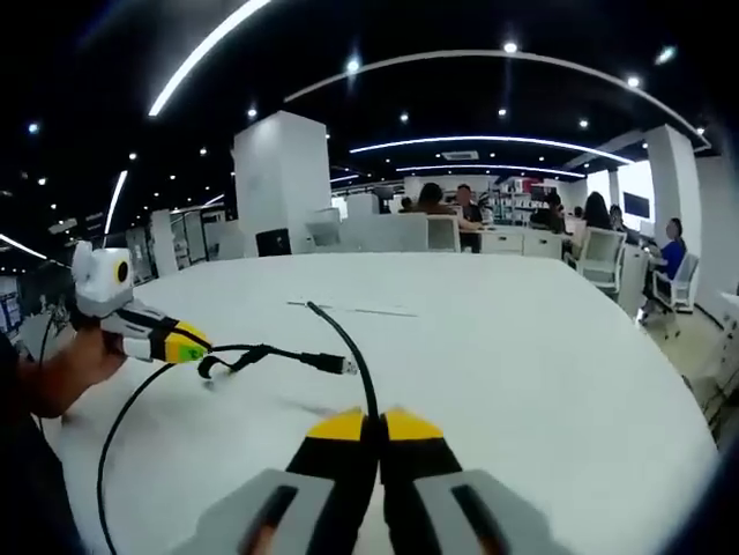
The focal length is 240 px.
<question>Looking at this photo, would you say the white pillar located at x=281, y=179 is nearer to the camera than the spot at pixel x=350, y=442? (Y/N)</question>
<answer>N</answer>
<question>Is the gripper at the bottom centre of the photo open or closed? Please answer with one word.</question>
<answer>Closed</answer>
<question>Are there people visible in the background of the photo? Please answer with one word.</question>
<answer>Yes</answer>
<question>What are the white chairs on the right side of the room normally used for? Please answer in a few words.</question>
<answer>Sitting on</answer>
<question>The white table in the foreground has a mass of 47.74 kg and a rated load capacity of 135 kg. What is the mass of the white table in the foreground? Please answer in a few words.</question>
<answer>47.74 kg</answer>
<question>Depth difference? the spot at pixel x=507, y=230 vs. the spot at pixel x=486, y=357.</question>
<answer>Approx. 5.7 ft</answer>
